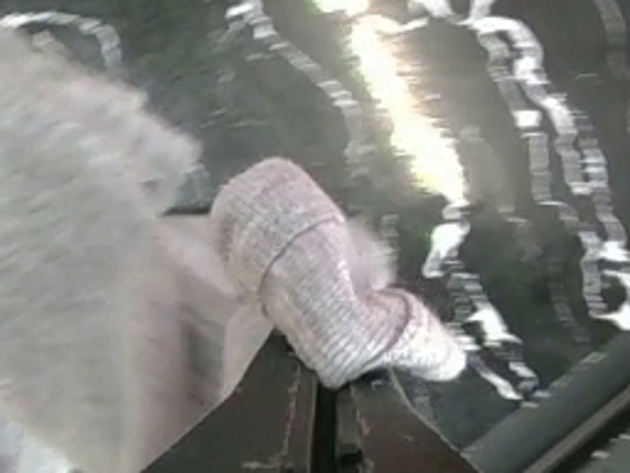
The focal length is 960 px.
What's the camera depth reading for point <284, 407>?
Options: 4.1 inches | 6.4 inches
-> 4.1 inches
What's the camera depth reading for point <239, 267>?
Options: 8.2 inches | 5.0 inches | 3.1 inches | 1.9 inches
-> 5.0 inches
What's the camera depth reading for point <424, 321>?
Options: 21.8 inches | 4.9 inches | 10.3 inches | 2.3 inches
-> 4.9 inches
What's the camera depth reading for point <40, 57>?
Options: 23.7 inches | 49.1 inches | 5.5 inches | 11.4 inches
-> 11.4 inches
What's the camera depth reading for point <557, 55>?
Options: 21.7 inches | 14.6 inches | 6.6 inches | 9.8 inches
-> 14.6 inches
